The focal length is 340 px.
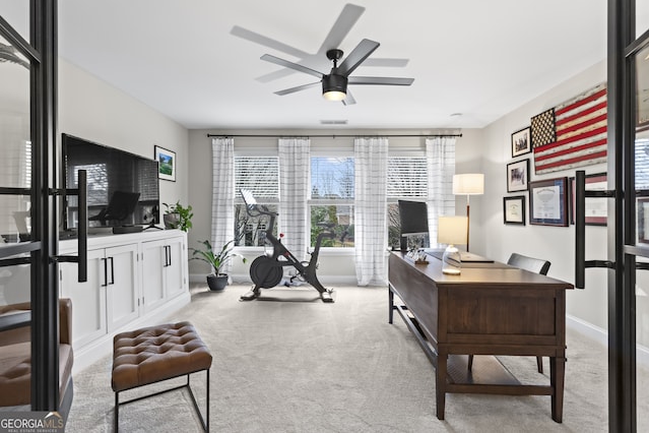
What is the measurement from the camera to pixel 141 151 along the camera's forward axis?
13.3 feet

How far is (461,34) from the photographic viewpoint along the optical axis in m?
2.50

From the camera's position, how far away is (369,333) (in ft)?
10.4

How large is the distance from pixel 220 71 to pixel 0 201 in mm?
2738

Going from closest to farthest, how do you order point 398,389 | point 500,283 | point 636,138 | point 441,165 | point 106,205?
point 636,138 → point 500,283 → point 398,389 → point 106,205 → point 441,165

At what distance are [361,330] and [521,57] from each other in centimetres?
283

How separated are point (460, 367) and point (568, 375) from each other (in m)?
0.83

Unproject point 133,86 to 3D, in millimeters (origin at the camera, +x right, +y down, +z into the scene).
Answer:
(-2004, -1358, 3526)

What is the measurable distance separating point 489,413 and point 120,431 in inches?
79.2

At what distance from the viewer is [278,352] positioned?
9.04 feet

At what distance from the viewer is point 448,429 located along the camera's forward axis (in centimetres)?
178

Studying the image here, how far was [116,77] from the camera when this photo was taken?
328 cm

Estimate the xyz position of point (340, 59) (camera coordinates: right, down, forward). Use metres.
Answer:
(0.14, -1.32, 2.81)

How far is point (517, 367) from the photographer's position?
2.49 metres

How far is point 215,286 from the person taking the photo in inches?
188

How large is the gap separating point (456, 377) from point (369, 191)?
3.38 metres

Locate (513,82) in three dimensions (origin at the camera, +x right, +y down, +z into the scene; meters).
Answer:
(1.94, -1.37, 3.45)

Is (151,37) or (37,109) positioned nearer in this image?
(37,109)

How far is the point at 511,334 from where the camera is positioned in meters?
1.82

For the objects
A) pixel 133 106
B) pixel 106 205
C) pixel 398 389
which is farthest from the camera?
pixel 133 106

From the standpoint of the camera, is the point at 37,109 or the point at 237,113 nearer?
the point at 37,109

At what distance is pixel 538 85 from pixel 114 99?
4456mm

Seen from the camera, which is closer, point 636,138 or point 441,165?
point 636,138
